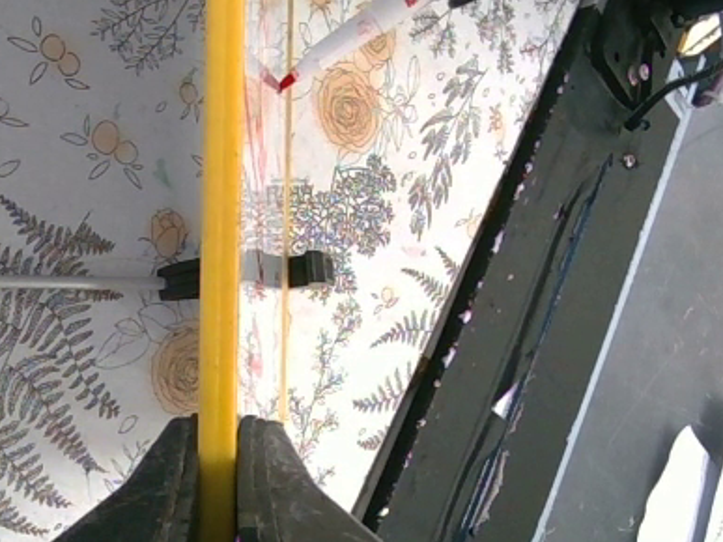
**Question:** What depth does the camera see pixel (490, 21) at? (in centimetres)
**Answer:** approximately 46.5 centimeters

**Question:** Estimate how far pixel (686, 436) lies from pixel (544, 236) in the physical scene. (in centimetres)
**Answer:** approximately 21.8 centimeters

**Question:** i need the depth for pixel (404, 421)
(in centimetres)
**Answer:** approximately 41.0 centimeters

**Question:** Depth-wise, which is further back, pixel (686, 436) or pixel (303, 473)?
**Answer:** pixel (686, 436)

**Question:** Who's closer to the camera, pixel (497, 174) or pixel (43, 189)?
**Answer:** pixel (43, 189)

